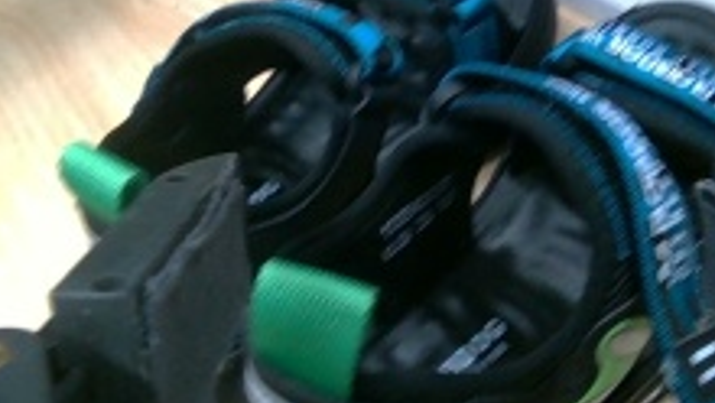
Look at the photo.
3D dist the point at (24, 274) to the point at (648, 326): 21 cm.
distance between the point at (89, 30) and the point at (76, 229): 11 cm.
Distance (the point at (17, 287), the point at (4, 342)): 20 cm.
